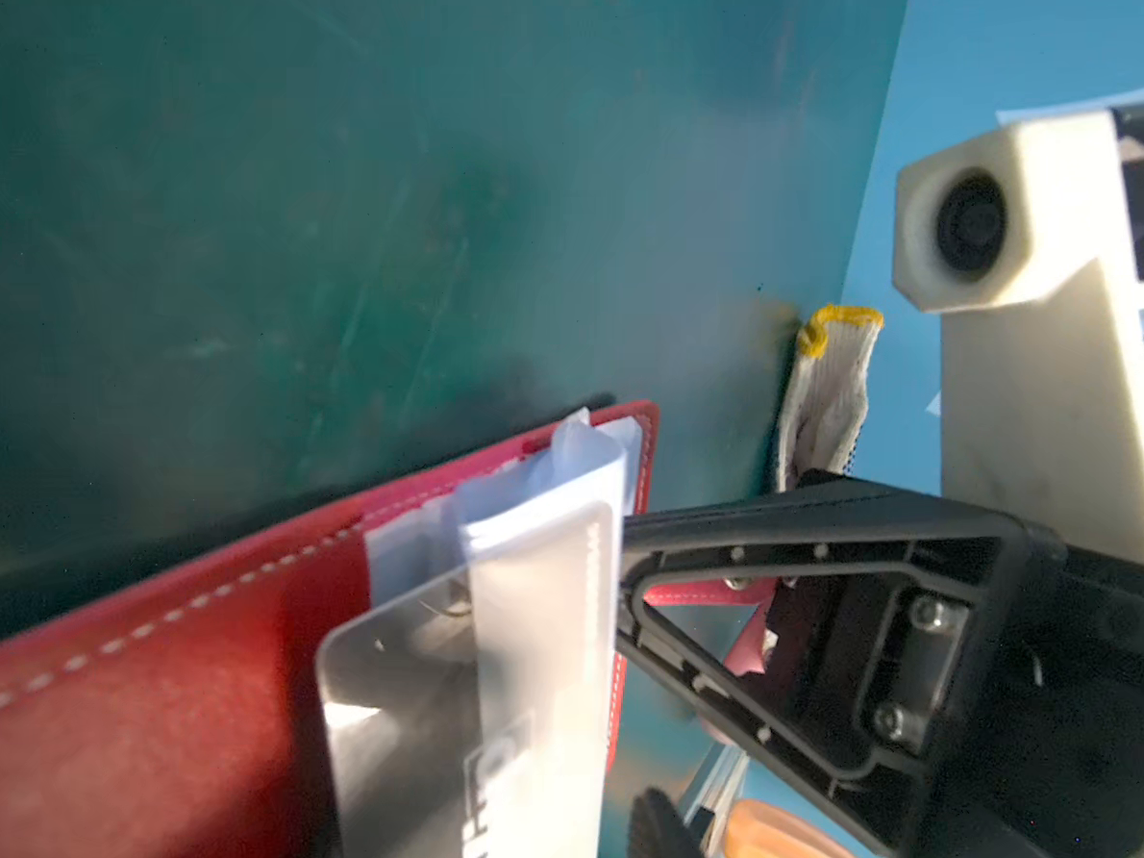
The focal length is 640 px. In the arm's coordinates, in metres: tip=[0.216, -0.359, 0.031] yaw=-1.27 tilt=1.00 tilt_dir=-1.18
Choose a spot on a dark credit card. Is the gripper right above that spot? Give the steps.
Dark credit card: pixel (409, 721)
Spot straight below the gripper: (454, 774)
Gap right in the image ≈ -0.006 m
Gap up in the image ≈ 0.013 m
Image right, in the arm's axes = (cos(yaw), sin(yaw)) = (cos(-1.27), sin(-1.27)) = (0.296, -0.955)
Image up, in the arm's axes = (-sin(yaw), cos(yaw)) = (0.955, 0.296)
Move = gap right × image right + gap up × image up = -0.006 × (0.296, -0.955) + 0.013 × (0.955, 0.296) = (0.011, 0.010) m
Goal = tip + move = (0.216, -0.359) + (0.011, 0.010) = (0.227, -0.349) m
Distance to move = √(0.011² + 0.010²) = 0.015 m
Lined up (within 0.02 m)? 0.015 < 0.02, so yes
